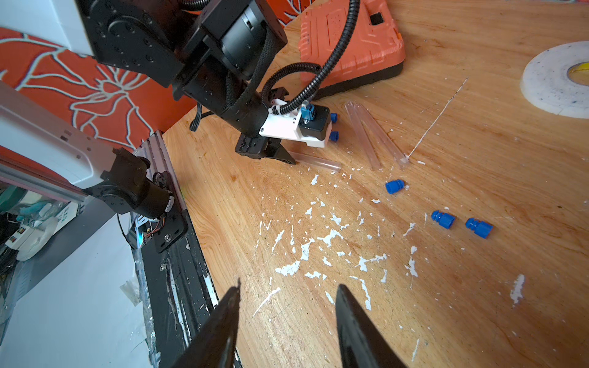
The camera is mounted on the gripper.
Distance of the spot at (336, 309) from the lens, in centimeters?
I'd estimate 9.5 centimeters.
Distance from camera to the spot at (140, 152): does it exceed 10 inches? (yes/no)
yes
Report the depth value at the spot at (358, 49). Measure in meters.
0.387 meters, roughly.
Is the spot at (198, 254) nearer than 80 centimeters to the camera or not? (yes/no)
yes
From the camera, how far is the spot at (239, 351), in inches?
Maybe 10.7 inches.
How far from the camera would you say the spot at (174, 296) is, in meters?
The camera is 0.346 meters from the spot at (174, 296).
